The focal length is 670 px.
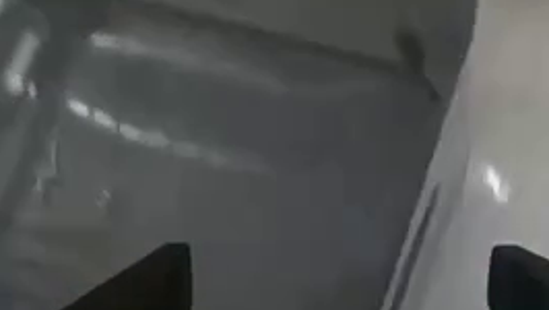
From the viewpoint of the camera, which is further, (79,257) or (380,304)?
(79,257)

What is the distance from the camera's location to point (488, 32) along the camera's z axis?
17.0 centimetres

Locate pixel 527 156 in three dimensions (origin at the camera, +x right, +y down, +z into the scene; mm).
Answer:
(61, 0, 161)

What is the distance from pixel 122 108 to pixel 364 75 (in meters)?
0.076

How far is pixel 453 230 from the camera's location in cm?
16.5

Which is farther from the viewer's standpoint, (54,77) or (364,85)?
(54,77)

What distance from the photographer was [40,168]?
0.700 feet

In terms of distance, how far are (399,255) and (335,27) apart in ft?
0.212

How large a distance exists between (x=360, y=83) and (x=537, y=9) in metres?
0.048

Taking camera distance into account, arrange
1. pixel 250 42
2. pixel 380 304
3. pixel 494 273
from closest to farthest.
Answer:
pixel 494 273 → pixel 380 304 → pixel 250 42

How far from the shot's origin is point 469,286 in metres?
0.161

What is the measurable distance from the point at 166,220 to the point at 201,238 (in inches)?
0.50

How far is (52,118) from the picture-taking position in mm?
215

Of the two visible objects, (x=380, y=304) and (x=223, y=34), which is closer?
(x=380, y=304)

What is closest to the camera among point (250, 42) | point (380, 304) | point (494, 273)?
point (494, 273)

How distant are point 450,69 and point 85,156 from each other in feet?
0.368

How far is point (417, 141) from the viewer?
0.172m

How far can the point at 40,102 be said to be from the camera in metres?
0.218

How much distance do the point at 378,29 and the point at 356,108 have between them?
0.074 feet

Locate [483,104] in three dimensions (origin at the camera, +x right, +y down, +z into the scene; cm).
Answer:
(5.3, -1.3, 16.7)

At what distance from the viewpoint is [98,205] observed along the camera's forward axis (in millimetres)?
203

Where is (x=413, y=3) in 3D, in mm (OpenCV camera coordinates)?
(37, -41, 179)

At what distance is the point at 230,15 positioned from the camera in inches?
7.80
